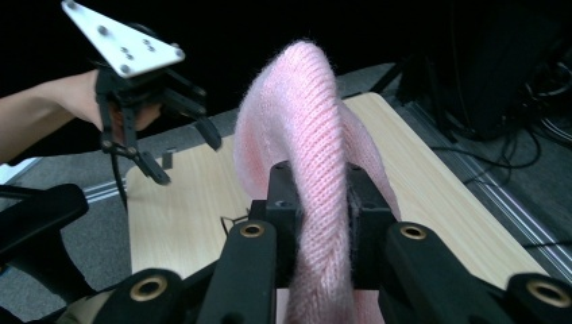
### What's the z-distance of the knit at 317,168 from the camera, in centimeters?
It's roughly 8.2 cm from the lens.

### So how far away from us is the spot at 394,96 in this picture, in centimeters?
Close to 171.7 cm.

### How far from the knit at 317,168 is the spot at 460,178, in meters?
roughly 1.500 m

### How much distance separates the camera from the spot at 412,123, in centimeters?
157.3 cm.

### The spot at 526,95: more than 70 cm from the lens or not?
Yep

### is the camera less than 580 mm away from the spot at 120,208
Nope

